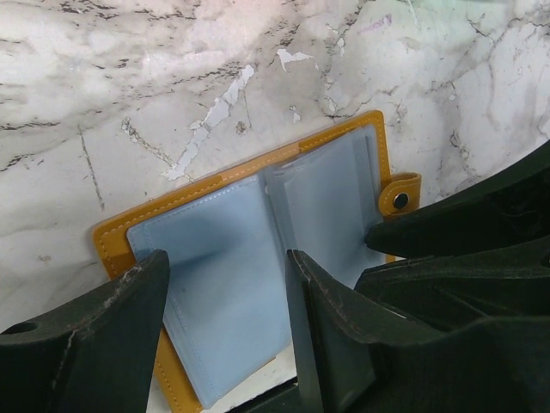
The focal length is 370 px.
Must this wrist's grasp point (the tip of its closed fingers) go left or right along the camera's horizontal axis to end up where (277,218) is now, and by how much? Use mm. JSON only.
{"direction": "right", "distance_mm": 20}

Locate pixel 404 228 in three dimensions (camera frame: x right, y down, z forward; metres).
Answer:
(0.067, 0.012, 0.200)

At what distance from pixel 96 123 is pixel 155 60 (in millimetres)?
32

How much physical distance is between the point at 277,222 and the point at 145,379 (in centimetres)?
9.3

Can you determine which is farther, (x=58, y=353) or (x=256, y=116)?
(x=256, y=116)

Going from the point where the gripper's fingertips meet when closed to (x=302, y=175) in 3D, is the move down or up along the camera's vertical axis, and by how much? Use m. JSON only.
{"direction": "up", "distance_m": 0.035}

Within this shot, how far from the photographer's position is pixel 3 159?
11.5 centimetres

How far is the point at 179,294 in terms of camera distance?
0.517 feet

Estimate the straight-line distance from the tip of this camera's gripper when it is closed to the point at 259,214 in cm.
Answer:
3.3

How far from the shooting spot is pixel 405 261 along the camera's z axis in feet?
0.57

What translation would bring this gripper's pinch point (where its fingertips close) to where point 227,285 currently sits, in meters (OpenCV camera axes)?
(-0.003, 0.016, 0.024)

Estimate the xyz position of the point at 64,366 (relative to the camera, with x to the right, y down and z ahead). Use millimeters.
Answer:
(-35, 26, 58)

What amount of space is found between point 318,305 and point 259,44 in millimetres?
117

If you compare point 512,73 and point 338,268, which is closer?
point 338,268

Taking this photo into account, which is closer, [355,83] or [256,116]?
[256,116]

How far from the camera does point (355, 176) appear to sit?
0.20 m

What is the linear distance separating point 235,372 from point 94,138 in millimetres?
129

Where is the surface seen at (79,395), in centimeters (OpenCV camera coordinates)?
(-3.5, 3.4, 6.4)

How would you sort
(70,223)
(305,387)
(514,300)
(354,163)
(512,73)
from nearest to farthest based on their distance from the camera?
(305,387), (70,223), (514,300), (354,163), (512,73)

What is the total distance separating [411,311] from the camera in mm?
175

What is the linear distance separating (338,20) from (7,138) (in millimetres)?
151

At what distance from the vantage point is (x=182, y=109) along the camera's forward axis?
147mm

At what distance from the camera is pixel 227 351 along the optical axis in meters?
0.18

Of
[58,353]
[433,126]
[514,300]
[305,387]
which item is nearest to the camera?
[58,353]

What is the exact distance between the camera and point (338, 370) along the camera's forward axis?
7.5 cm

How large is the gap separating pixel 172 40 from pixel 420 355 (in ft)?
0.45

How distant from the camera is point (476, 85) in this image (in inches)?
10.22
